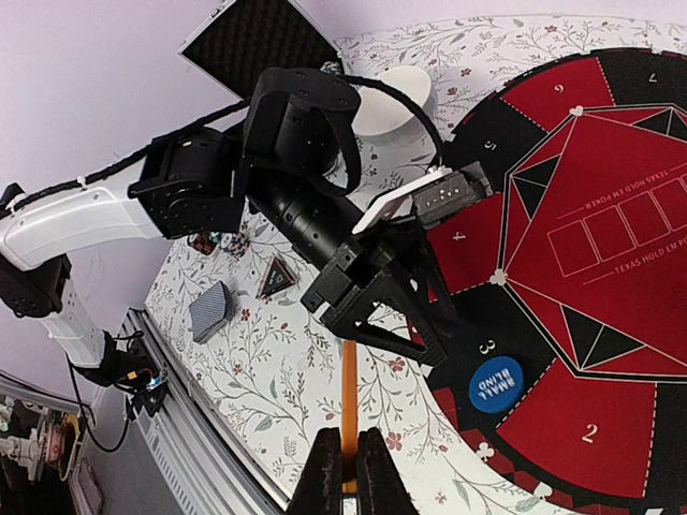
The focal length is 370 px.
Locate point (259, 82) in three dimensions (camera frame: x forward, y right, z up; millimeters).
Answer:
(220, -57, 115)

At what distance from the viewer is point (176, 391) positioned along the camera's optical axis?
52.2 centimetres

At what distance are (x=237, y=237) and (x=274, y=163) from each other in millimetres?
350

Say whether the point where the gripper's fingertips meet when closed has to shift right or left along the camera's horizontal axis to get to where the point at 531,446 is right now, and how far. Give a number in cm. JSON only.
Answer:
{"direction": "right", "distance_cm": 14.4}

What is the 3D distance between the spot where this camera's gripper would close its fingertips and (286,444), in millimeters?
323

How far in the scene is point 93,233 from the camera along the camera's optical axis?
25.8 cm

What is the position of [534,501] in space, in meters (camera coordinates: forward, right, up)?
(0.212, 0.146, -0.190)

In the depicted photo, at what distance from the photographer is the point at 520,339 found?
276 millimetres

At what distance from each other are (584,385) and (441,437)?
12.7 centimetres

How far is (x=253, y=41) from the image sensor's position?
53.8 centimetres

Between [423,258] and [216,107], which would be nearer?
[423,258]

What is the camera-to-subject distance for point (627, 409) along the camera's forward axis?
20.0 cm

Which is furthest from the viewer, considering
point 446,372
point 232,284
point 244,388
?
point 232,284

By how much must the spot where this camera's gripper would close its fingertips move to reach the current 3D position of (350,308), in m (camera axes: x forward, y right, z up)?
(0.143, 0.002, 0.018)

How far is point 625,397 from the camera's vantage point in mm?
205

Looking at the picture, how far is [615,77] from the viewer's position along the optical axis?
0.30 m

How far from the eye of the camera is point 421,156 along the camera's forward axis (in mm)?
427

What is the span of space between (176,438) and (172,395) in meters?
0.07

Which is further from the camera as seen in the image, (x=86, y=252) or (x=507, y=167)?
(x=86, y=252)

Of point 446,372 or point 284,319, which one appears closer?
point 446,372

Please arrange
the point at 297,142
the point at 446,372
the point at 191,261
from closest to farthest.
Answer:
the point at 297,142 → the point at 446,372 → the point at 191,261

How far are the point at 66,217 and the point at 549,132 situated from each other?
1.530 ft

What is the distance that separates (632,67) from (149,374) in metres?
0.84

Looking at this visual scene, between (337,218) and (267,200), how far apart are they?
5.7cm

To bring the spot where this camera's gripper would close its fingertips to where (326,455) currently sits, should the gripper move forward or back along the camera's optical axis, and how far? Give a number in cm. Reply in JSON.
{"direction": "back", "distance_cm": 1.7}

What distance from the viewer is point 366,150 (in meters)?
0.49

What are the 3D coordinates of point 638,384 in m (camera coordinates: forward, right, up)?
(0.203, 0.221, -0.097)
